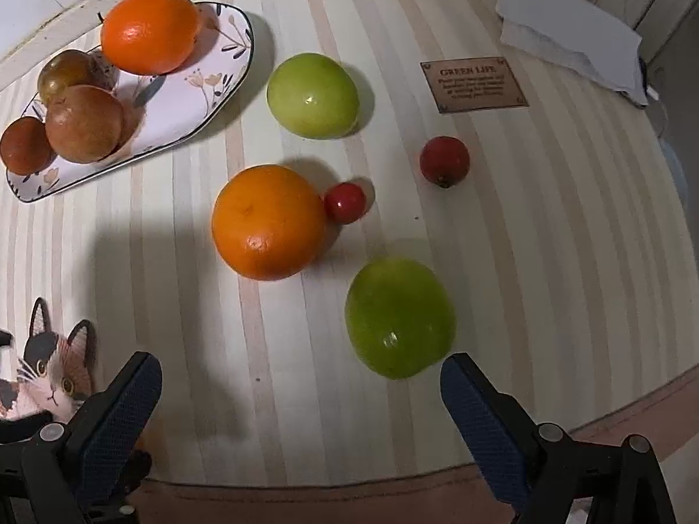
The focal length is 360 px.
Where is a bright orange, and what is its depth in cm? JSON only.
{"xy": [268, 218], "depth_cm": 17.7}
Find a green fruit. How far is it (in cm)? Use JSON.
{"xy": [397, 307], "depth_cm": 15.7}
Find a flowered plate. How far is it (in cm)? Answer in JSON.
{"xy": [164, 107], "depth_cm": 25.4}
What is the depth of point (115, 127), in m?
0.23
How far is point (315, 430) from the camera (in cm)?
19.8
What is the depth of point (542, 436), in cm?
6.2
